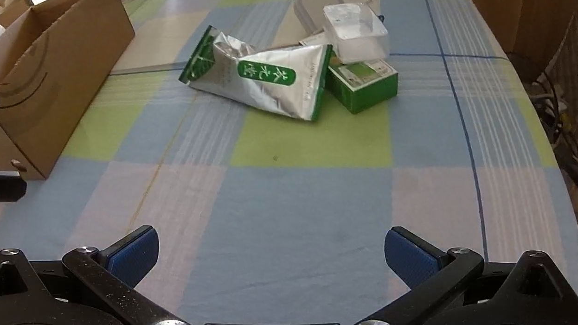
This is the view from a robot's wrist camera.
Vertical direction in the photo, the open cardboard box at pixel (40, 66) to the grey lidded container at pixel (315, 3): up.
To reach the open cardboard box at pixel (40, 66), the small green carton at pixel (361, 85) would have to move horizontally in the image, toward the left.
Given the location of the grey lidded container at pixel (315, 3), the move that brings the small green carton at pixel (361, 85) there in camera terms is 2.9 cm left, 12.4 cm up and 9.8 cm forward.
